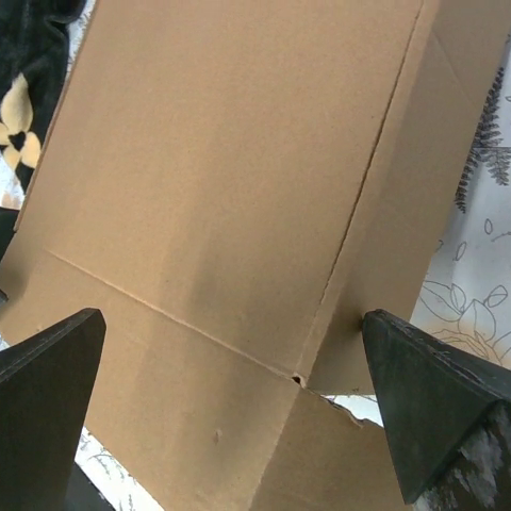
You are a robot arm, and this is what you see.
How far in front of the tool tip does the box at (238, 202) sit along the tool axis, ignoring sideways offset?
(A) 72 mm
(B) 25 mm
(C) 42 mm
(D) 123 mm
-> C
